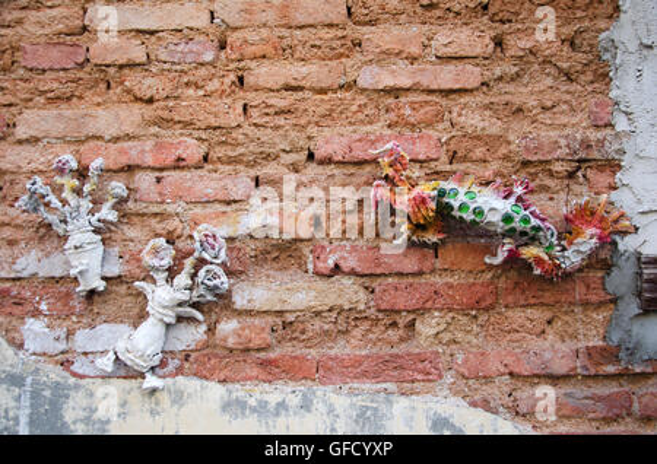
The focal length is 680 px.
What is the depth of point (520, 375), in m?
1.094
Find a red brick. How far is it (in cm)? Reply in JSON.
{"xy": [313, 111], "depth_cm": 111.4}
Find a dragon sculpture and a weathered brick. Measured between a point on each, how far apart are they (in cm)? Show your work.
Dragon sculpture: at (494, 215), depth: about 104.1 cm
Weathered brick: at (297, 295), depth: about 109.7 cm
Offset in the image plane: about 32.9 cm
Depth offset = 109.7 - 104.1 = 5.6 cm
Straight-line distance = sqrt(offset in the image plane^2 + depth offset^2) = sqrt(32.9^2 + 5.6^2) = 33.4 cm
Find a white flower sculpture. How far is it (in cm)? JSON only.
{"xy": [170, 299], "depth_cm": 105.7}
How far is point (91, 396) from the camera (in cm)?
107.6
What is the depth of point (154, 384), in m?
1.060
